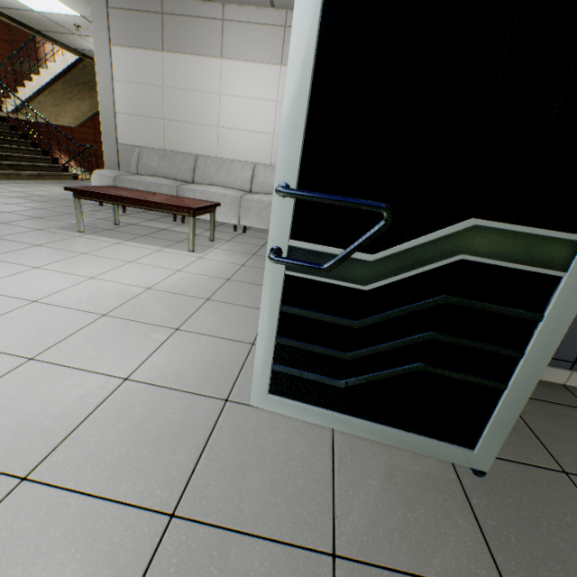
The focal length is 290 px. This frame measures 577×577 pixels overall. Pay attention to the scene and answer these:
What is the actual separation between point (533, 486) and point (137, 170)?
6.27 metres

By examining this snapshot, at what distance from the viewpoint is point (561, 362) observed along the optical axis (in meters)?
1.85

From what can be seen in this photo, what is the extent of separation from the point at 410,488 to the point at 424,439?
194 mm

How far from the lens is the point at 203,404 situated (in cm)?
131

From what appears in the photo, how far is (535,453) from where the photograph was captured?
131cm

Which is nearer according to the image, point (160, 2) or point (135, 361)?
point (135, 361)

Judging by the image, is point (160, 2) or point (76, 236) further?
point (160, 2)

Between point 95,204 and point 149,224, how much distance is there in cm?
187

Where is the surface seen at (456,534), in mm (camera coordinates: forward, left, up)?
(950, -554, -809)

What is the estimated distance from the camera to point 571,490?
45.6 inches

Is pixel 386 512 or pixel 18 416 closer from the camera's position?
pixel 386 512

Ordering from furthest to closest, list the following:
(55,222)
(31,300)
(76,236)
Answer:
(55,222), (76,236), (31,300)

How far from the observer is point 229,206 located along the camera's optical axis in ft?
15.2

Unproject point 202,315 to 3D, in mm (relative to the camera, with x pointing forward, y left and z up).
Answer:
(2068, 617, -191)

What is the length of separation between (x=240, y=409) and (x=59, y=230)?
363cm

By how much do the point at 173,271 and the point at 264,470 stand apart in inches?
84.8

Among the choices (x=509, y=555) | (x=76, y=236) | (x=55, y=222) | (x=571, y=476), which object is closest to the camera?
(x=509, y=555)

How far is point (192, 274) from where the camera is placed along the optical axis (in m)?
2.77

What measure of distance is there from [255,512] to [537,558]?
35.7 inches

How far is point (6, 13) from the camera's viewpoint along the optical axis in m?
5.98

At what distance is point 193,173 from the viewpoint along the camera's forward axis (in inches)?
203

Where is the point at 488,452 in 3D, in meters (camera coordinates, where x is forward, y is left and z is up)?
(1.14, -0.79, -0.64)

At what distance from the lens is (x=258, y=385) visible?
4.20 feet
